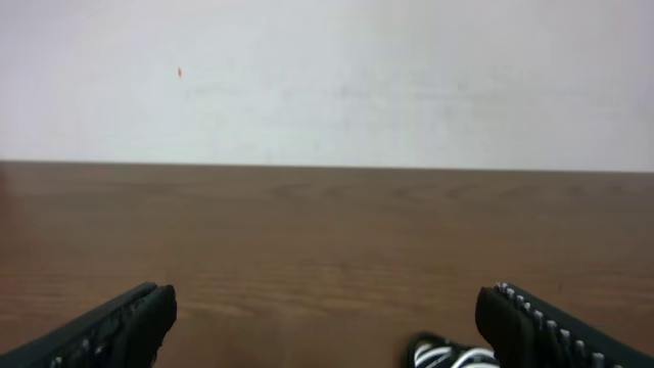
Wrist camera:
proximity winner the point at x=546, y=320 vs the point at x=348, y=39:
The point at x=546, y=320
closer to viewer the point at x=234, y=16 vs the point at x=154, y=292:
The point at x=154, y=292
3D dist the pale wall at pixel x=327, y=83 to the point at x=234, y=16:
17.5cm
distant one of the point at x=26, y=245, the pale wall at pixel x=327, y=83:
The pale wall at pixel x=327, y=83
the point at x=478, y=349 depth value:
26.7cm
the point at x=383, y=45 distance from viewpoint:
53.2cm
